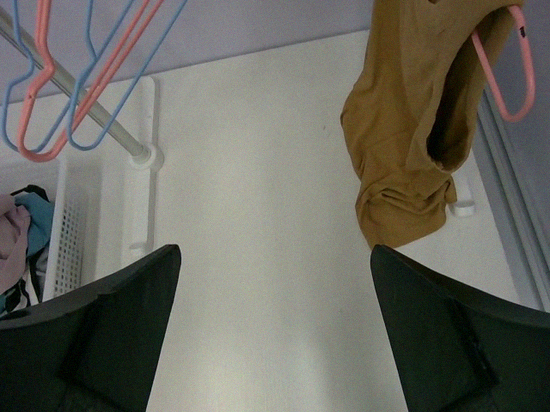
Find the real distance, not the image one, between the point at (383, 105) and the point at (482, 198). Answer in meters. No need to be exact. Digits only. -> 0.21
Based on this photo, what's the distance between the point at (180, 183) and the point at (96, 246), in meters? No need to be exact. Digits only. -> 0.19
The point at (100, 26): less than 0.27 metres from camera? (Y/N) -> N.
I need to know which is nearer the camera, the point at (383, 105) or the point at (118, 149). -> point at (383, 105)
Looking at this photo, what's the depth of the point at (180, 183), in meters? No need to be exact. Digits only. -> 0.61
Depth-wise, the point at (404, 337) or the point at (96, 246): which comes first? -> point at (404, 337)
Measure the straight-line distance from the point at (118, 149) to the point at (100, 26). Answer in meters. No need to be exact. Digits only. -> 0.22
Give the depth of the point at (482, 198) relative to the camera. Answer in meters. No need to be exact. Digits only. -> 0.50
